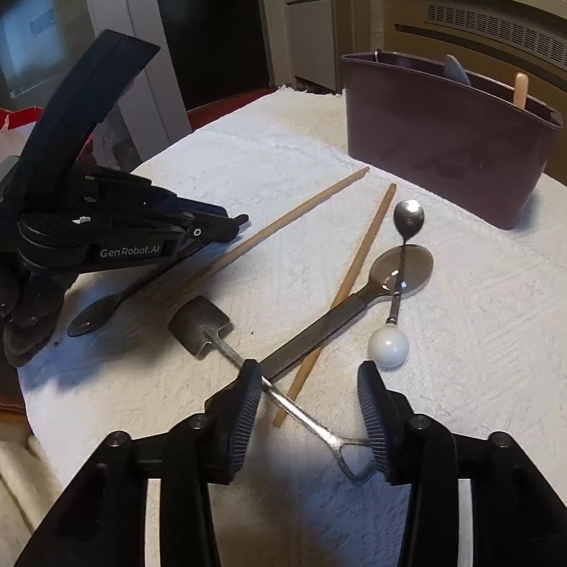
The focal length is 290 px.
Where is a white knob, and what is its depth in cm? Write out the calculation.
Location: (387, 344)
Opposite edges: (373, 332), (403, 362)
Span in pixels = √((403 − 373)² + (362 − 332)²) = 42 px
Actual span ≈ 2.2 cm
Distance = focal length × actual span ÷ span in pixels = 290 × 2.2 ÷ 42 = 15.2 cm
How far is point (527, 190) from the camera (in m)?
0.16
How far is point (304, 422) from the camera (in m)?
0.13
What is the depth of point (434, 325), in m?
0.16
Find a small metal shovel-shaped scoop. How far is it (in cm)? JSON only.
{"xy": [196, 325], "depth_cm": 16.5}
